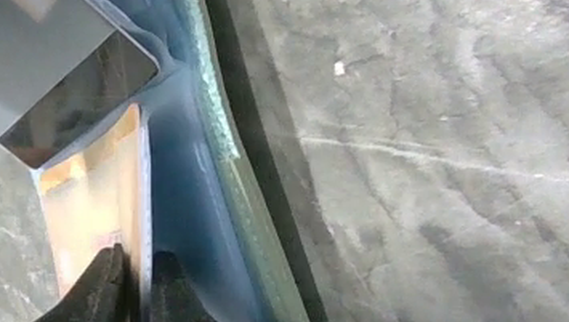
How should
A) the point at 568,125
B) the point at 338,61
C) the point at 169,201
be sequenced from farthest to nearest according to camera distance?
the point at 169,201, the point at 338,61, the point at 568,125

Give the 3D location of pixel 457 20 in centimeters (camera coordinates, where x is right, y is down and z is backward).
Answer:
(2.3, -1.9, -10.2)

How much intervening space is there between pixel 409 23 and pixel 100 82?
0.06m

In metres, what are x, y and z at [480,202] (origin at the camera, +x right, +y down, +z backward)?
(0.028, 0.006, -0.107)

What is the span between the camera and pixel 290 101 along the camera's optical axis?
126 mm

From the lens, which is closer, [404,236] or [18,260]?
[404,236]

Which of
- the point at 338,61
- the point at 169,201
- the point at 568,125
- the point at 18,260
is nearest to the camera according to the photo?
the point at 568,125

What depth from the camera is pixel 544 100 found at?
0.10 meters

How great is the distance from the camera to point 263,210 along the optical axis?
5.17 inches

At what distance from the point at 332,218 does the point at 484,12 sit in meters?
0.04

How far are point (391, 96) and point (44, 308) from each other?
0.537ft

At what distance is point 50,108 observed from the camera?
6.03 inches

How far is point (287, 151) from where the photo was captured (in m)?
0.13

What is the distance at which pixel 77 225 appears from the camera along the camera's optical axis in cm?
17.6

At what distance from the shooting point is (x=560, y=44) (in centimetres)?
9.4

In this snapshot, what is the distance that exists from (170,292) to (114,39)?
0.05 metres

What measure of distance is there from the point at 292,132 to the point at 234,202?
0.02m

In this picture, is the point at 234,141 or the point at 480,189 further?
the point at 234,141

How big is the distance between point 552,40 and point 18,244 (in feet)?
0.62

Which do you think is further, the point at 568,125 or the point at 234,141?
the point at 234,141

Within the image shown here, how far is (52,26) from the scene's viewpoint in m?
0.13

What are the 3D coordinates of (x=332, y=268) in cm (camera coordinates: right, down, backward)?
(0.8, 2.0, -13.0)

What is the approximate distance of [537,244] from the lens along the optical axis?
0.337ft
